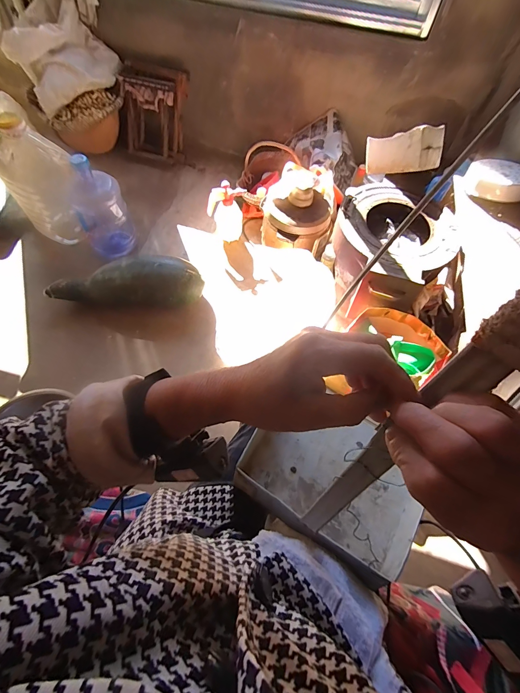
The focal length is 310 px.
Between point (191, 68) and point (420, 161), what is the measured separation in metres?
1.16

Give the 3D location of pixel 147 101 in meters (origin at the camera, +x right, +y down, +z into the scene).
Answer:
(-0.540, -1.178, 1.506)

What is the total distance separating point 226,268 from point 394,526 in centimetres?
116.5

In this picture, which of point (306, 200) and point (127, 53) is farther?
point (127, 53)

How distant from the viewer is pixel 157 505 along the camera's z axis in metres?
0.45

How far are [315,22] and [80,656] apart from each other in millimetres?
1843

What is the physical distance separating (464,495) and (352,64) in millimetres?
1723

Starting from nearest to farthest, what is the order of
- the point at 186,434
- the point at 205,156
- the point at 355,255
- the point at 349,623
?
the point at 186,434
the point at 349,623
the point at 355,255
the point at 205,156

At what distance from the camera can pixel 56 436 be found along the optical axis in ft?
0.77

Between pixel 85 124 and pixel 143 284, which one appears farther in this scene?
pixel 85 124

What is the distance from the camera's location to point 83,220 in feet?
4.04

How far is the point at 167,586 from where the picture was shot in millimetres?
207

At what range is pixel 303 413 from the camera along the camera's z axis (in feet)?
0.65

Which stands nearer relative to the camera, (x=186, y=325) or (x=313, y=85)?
(x=186, y=325)

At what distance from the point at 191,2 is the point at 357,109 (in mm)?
815

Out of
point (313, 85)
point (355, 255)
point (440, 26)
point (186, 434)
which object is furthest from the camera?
point (313, 85)

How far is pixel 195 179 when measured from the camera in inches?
65.58

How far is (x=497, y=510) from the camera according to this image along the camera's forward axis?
153mm

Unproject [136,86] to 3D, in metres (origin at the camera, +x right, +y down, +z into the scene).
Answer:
(-0.593, -1.246, 1.497)

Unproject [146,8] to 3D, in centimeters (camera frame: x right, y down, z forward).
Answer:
(-48.7, -145.1, 134.1)

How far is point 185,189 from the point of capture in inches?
64.24

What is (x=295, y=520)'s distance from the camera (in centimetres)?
44.8

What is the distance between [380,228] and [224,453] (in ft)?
3.56
